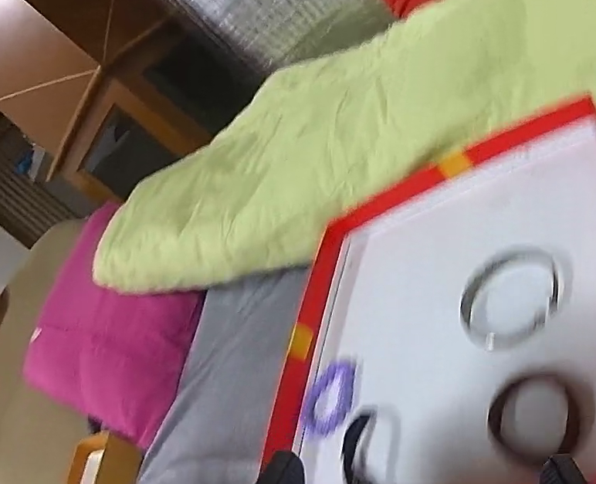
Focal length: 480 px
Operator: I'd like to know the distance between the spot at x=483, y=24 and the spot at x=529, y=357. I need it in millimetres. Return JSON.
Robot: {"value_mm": 302}
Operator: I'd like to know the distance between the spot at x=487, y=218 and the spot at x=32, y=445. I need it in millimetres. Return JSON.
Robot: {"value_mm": 868}
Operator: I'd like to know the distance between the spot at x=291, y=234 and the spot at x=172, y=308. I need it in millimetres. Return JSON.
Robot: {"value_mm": 273}
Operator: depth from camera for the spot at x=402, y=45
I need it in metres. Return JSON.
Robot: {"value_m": 0.539}
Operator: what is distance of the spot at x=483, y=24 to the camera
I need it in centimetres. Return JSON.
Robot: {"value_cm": 36.9}
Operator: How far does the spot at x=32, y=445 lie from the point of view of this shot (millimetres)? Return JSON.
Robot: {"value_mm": 746}
